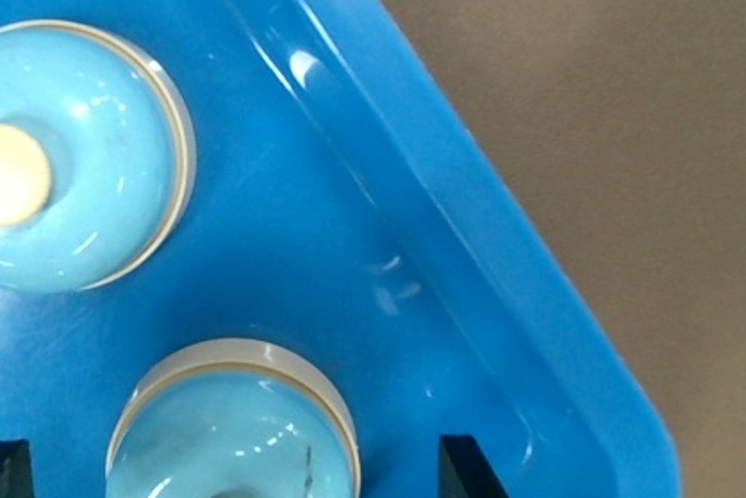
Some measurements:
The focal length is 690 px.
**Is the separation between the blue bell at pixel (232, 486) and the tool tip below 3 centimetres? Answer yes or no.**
Yes

